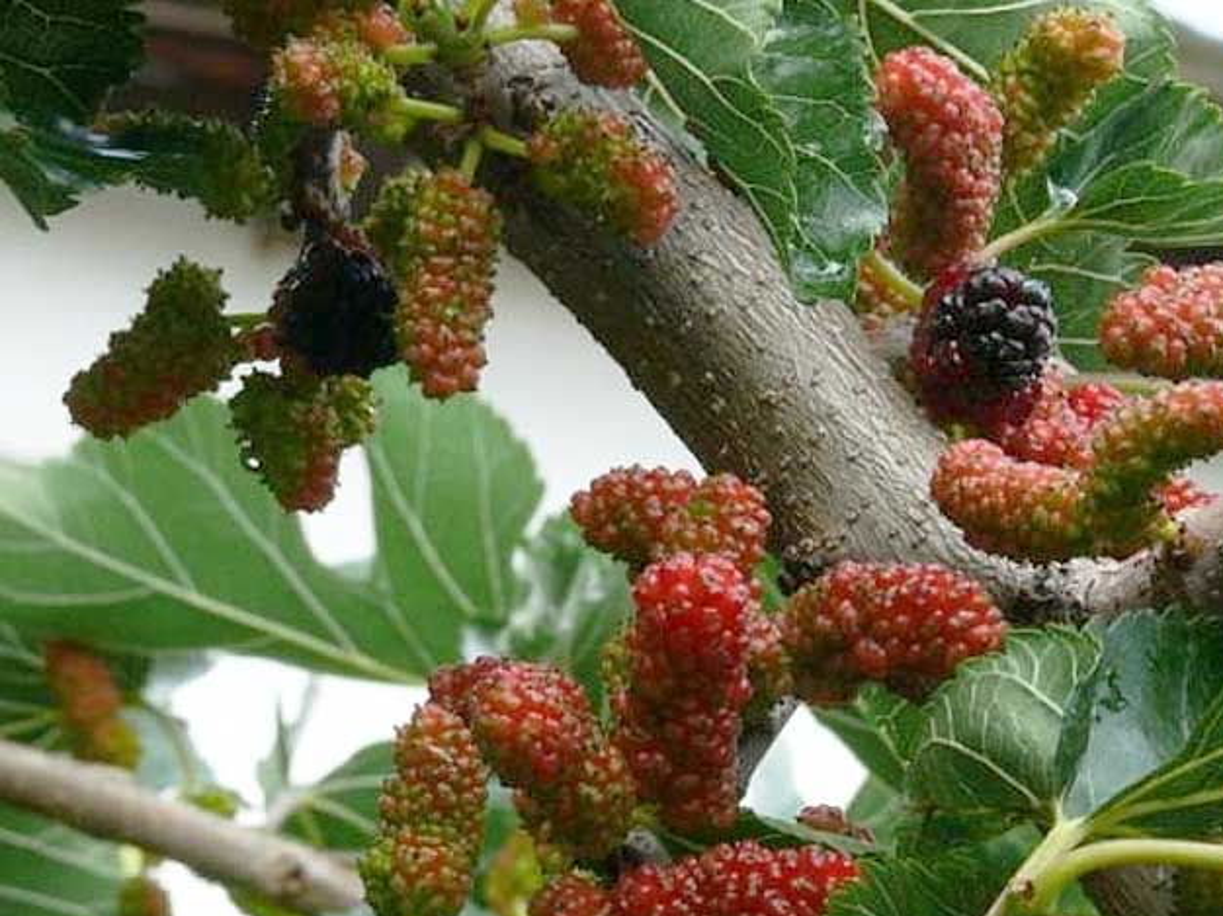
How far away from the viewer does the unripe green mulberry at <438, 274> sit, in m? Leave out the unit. 0.444
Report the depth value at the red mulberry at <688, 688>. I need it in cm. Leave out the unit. 43.3
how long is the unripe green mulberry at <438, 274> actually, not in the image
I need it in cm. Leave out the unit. 2.3
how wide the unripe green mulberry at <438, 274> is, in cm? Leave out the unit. 1.1
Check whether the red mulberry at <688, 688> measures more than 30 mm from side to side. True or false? false
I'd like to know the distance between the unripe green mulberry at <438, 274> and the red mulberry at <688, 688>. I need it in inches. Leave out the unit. 2.0
